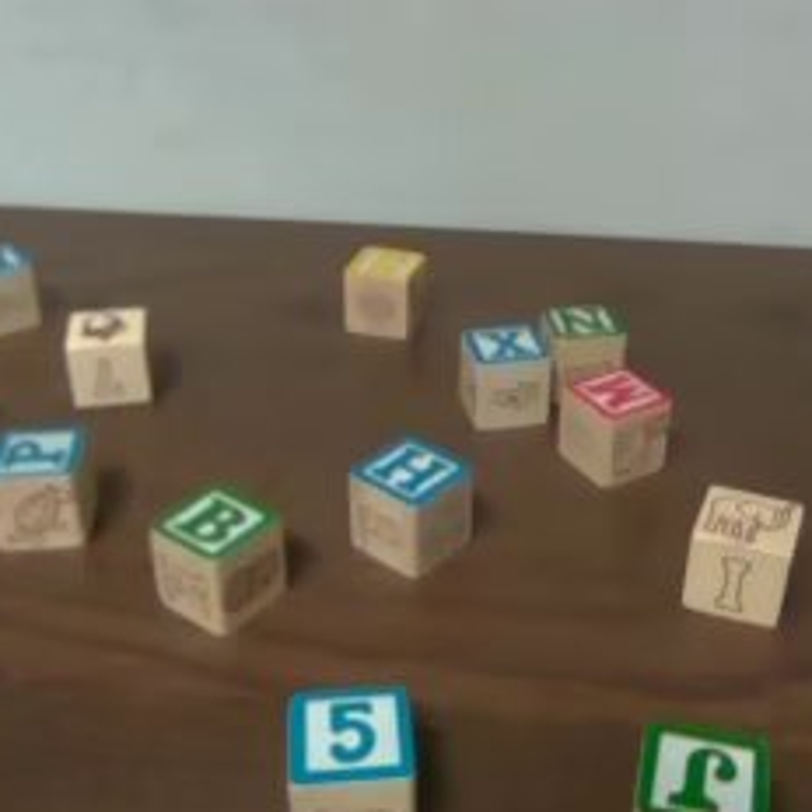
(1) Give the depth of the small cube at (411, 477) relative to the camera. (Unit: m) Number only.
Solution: 0.367
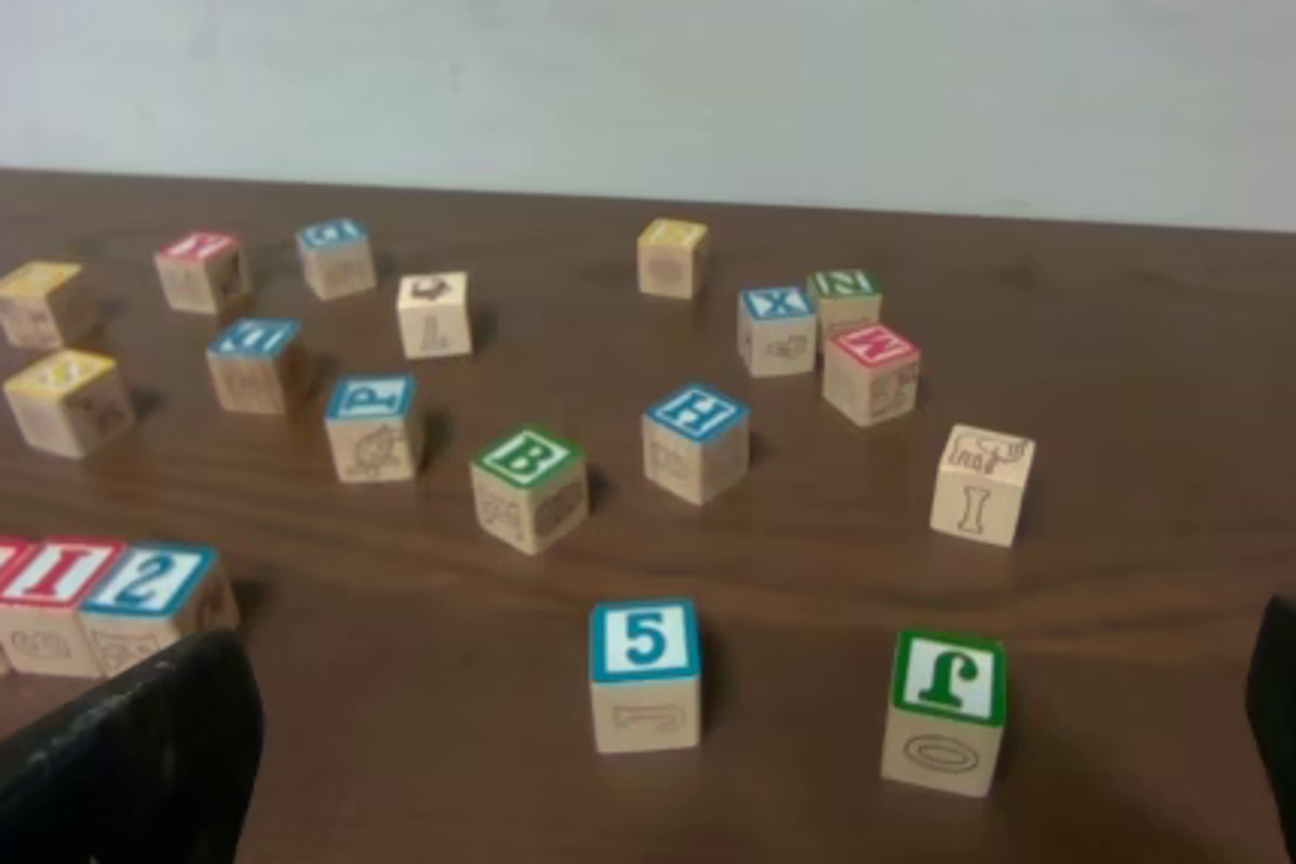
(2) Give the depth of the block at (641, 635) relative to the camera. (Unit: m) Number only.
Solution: 0.278
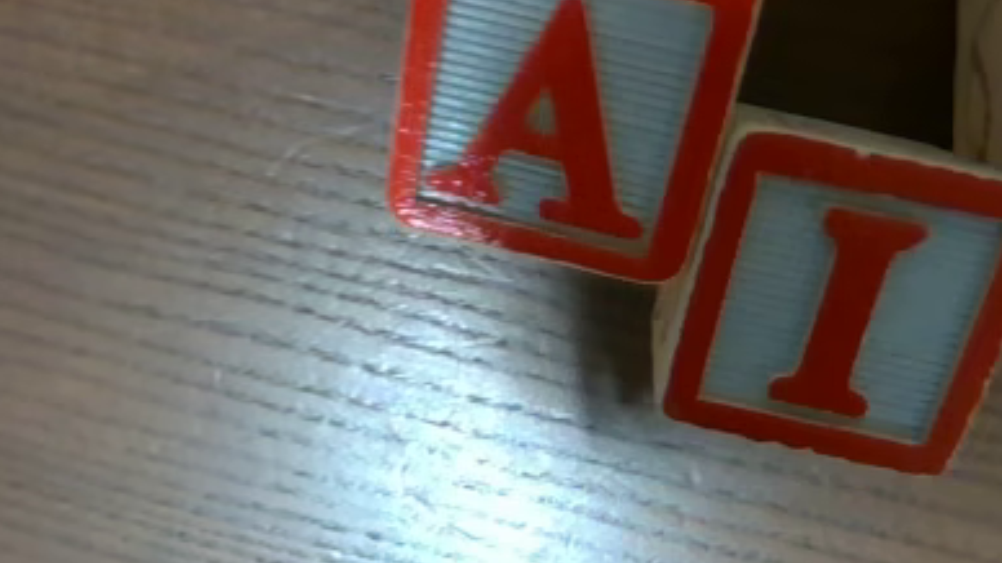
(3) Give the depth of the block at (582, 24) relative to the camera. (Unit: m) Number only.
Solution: 0.072
